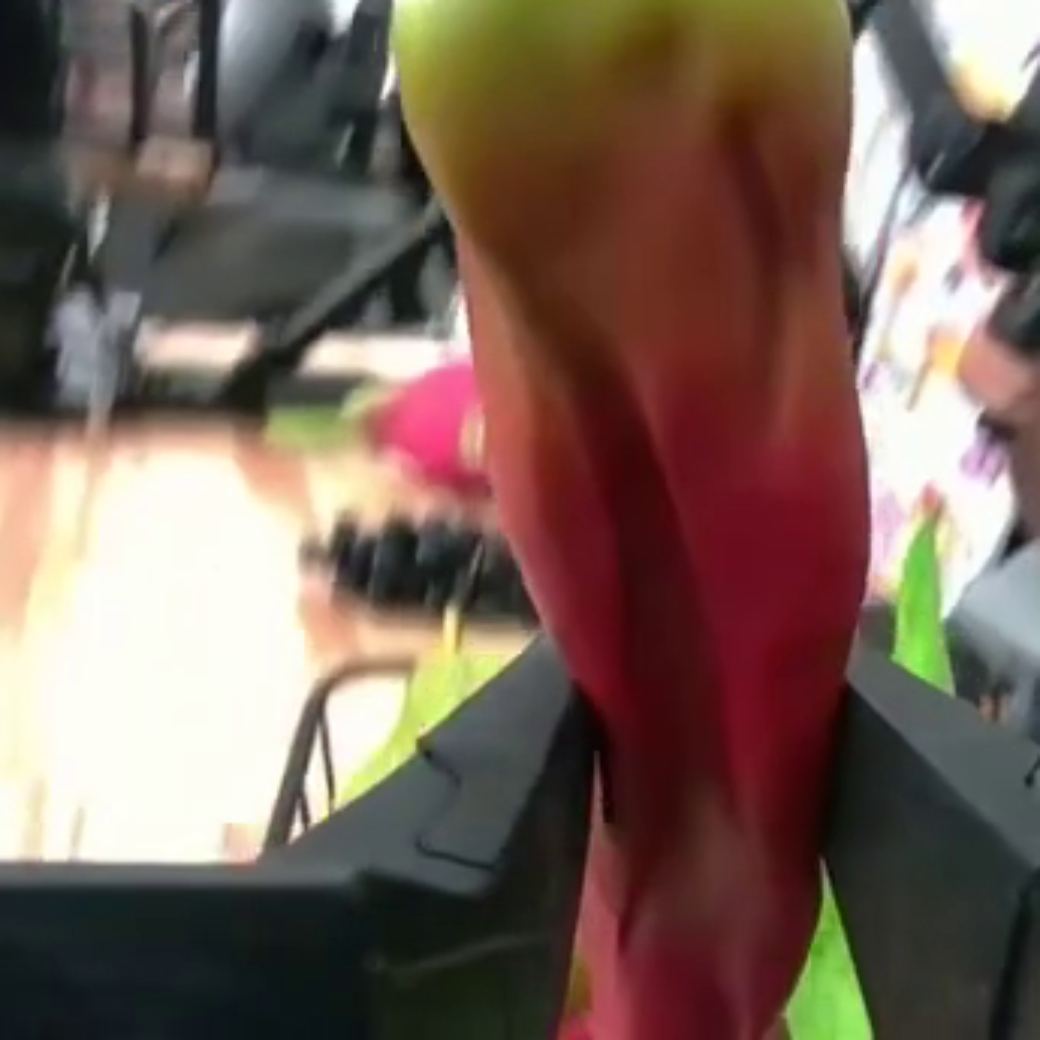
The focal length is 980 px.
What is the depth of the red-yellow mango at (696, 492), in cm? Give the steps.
Physical span ~ 3.1 cm
Edge pixels: (497, 501), (867, 485)
Apparent span = sqrt((867 - 497)**2 + (501 - 485)**2) = 370 px
Depth = focal length * physical span / apparent span = 980 * 3.1 / 370 = 8.2 cm
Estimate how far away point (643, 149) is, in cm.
6.6
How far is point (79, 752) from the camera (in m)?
0.392
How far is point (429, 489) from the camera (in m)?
0.658
